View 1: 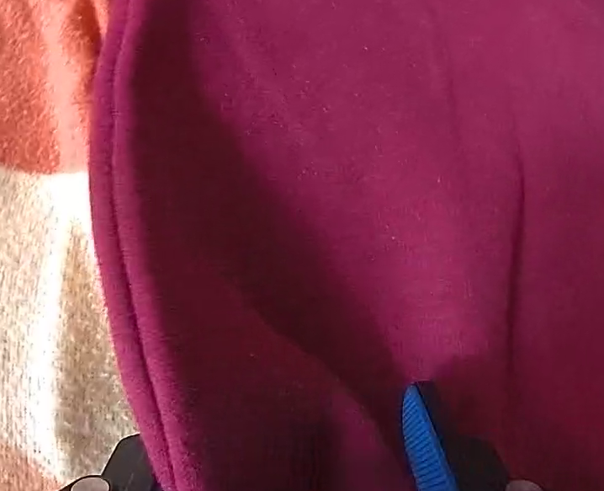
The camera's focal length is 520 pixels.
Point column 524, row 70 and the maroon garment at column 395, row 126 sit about 81 mm from each other.
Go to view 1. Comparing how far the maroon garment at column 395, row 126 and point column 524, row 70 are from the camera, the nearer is the maroon garment at column 395, row 126.
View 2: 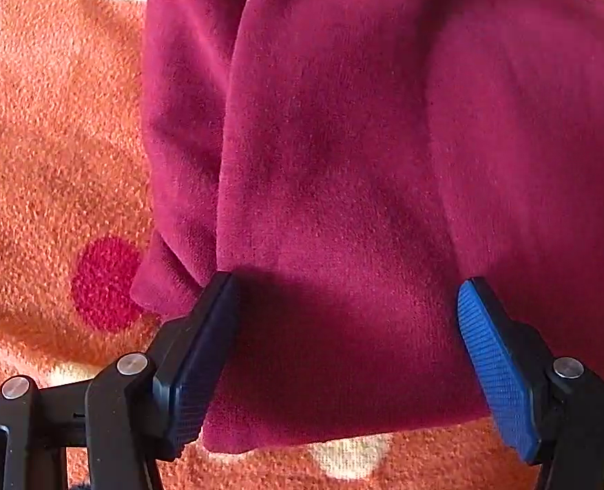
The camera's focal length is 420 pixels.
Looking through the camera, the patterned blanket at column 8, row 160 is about 131 mm away.
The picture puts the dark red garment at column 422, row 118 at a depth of 140 mm.
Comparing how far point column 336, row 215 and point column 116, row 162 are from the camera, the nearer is point column 336, row 215.
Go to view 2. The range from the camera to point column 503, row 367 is 82 mm.
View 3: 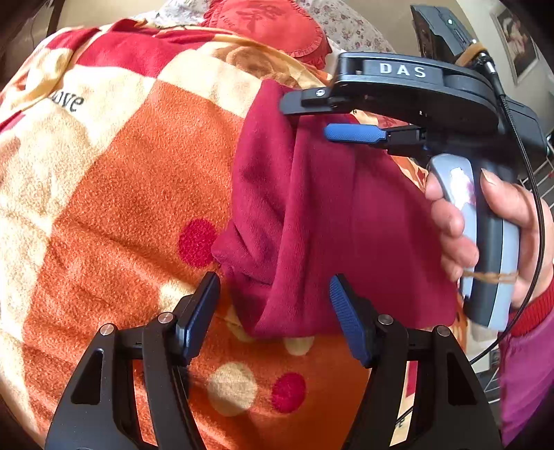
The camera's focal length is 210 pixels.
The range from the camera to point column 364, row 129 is 162 mm.
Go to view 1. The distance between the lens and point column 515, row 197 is 165 mm.
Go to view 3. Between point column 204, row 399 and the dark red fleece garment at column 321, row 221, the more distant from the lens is the dark red fleece garment at column 321, row 221.
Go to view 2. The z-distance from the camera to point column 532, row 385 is 71 mm.
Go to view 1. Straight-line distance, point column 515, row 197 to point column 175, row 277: 118 mm.
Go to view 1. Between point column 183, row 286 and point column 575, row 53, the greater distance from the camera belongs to point column 575, row 53.
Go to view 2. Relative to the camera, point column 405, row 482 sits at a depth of 125 mm.
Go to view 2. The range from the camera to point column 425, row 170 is 136 mm.
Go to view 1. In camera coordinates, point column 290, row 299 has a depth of 123 mm.
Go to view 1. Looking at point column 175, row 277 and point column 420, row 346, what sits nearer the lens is point column 175, row 277.
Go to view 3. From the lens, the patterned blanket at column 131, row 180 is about 112 mm away.
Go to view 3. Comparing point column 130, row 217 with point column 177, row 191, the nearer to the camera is point column 130, row 217.
